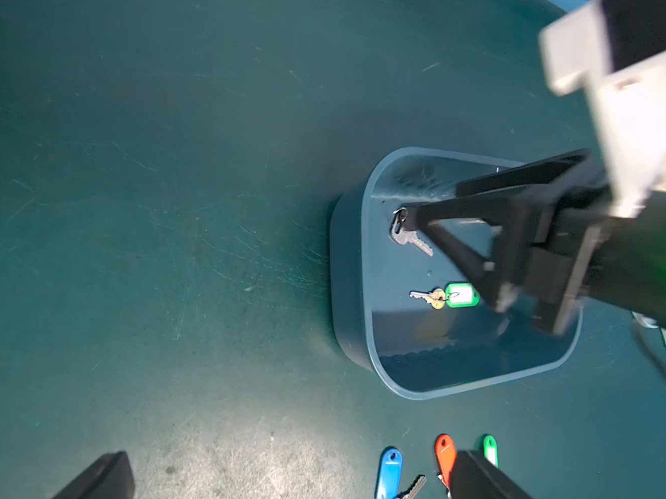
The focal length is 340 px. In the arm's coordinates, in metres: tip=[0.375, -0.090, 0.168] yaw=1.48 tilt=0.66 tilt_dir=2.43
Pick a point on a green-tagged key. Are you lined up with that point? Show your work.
Green-tagged key: pixel (459, 295)
Spot straight below the gripper: (201, 345)
Gap right in the picture ≈ 0.245 m
Gap up in the picture ≈ 0.027 m
Picture right, in the arm's axes = (cos(yaw), sin(yaw)) = (cos(1.48), sin(1.48)) = (0.091, 0.996)
Picture up, in the arm's axes = (-sin(yaw), cos(yaw)) = (-0.996, 0.091)
Move = gap right × picture right + gap up × picture up = 0.245 × (0.091, 0.996) + 0.027 × (-0.996, 0.091) = (-0.005, 0.246) m
Target = tip + move = (0.375, -0.090) + (-0.005, 0.246) = (0.370, 0.156) m
Length of the move = √((-0.005)² + 0.246²) = 0.246 m
Lined up (within 0.02 m)? 0.246 ≥ 0.02, so no
